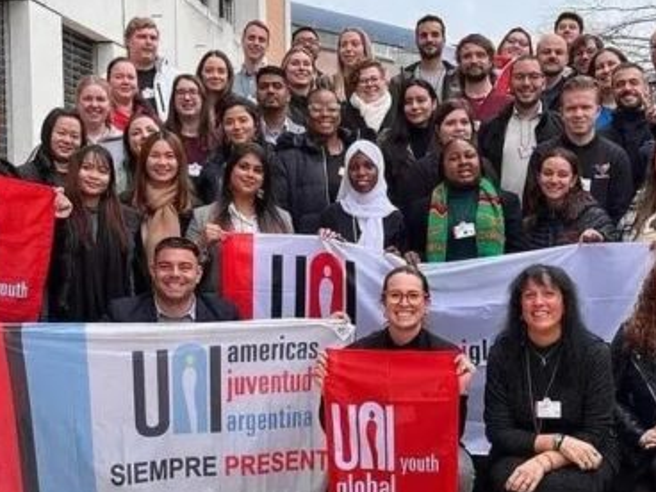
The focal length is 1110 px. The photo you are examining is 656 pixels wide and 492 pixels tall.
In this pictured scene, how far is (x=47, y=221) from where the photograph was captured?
17.5 ft

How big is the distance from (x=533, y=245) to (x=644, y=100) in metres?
1.37

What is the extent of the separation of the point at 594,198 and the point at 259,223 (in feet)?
6.25

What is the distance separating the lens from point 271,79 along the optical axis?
23.7 feet

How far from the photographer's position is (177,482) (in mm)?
5279

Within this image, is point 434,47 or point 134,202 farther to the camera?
point 434,47

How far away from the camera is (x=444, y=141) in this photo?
626cm

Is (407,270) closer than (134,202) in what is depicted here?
Yes

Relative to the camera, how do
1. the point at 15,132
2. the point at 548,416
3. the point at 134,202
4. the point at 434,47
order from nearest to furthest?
the point at 548,416 → the point at 134,202 → the point at 434,47 → the point at 15,132

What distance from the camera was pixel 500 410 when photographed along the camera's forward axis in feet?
16.3

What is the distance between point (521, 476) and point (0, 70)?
322 inches

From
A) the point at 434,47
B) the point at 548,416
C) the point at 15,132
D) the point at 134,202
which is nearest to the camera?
the point at 548,416

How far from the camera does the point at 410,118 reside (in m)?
6.91

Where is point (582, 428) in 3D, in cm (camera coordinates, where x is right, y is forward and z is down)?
(114, 491, 82)

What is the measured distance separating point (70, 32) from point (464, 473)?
32.6 feet

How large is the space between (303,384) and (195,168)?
6.37 ft

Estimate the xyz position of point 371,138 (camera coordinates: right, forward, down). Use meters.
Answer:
(0.28, 7.14, -0.69)

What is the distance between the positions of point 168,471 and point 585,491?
1959 millimetres

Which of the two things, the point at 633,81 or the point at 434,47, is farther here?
the point at 434,47

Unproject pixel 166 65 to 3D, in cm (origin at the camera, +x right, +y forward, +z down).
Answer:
(-122, 849, -137)

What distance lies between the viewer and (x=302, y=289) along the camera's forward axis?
19.8ft

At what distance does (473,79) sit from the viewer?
7601 millimetres

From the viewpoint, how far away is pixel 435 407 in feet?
15.4
